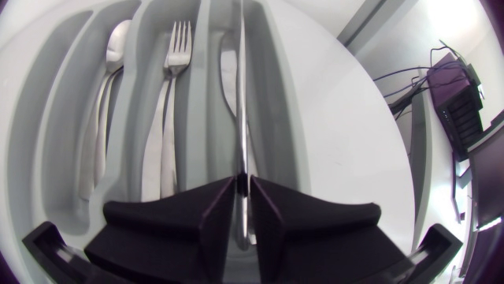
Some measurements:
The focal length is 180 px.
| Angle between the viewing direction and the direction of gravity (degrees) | 23° |
